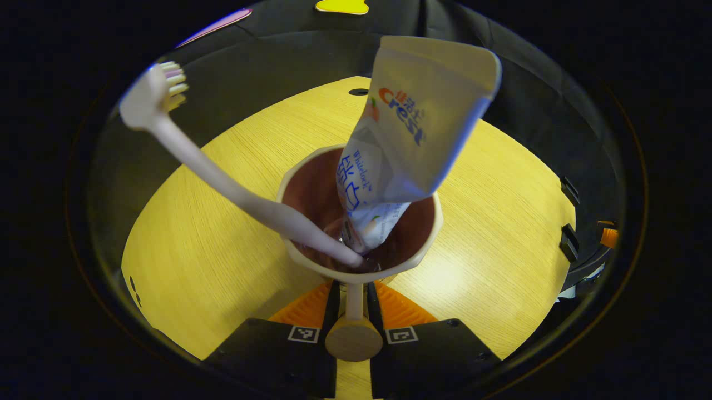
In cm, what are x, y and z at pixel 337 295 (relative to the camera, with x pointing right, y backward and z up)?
(-1.3, -11.2, -7.4)

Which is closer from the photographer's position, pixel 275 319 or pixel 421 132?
pixel 421 132

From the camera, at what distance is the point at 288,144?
235 millimetres

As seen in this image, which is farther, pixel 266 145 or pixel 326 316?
pixel 266 145

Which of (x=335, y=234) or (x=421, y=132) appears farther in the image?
(x=335, y=234)

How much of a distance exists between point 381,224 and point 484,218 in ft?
0.553

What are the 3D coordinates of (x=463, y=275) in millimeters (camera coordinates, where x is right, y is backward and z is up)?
(107, -141, -81)

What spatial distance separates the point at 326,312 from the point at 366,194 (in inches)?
3.13

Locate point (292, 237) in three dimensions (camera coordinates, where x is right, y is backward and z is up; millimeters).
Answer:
(-25, -65, -15)

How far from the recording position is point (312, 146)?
0.231 metres

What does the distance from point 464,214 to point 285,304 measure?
21.5 cm

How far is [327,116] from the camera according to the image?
0.269 m

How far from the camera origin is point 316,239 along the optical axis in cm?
7.4

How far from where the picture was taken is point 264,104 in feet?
0.981

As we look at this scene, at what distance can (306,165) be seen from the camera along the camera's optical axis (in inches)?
3.73

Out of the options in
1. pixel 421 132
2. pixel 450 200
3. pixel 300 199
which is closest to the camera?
pixel 421 132

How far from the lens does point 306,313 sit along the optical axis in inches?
3.20

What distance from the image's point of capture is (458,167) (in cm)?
21.0

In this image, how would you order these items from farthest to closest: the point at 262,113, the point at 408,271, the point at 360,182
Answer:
the point at 262,113 → the point at 408,271 → the point at 360,182

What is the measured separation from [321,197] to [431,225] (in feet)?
0.255

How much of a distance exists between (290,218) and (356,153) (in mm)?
39

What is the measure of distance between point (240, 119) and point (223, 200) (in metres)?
0.240

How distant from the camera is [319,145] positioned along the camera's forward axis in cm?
23.2
